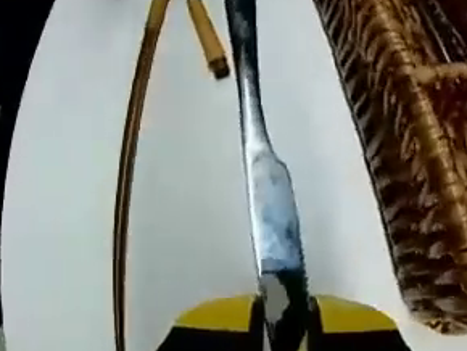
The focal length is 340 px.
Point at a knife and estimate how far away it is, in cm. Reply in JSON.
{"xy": [269, 187], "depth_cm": 14.4}
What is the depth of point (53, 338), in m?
0.110
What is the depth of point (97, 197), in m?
0.140
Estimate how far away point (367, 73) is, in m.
0.139
